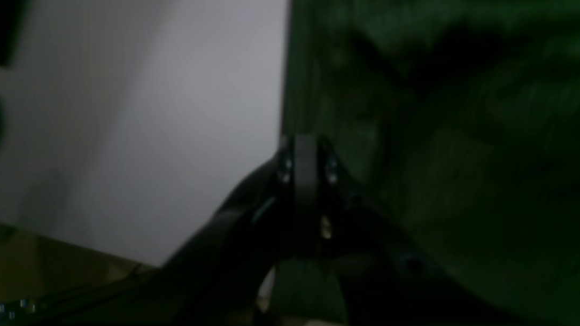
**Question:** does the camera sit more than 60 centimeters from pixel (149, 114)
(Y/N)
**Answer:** N

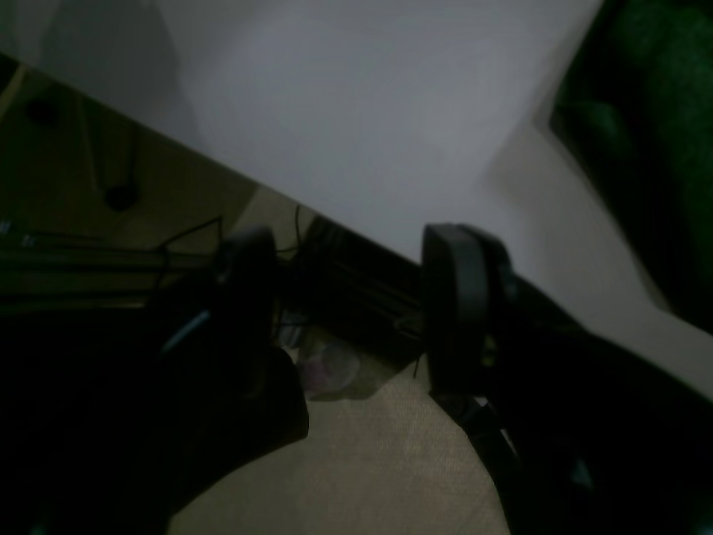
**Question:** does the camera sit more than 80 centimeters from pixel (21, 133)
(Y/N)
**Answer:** Y

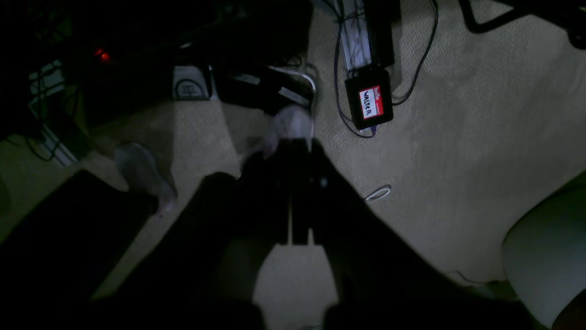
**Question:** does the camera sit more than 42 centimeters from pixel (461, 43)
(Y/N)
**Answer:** N

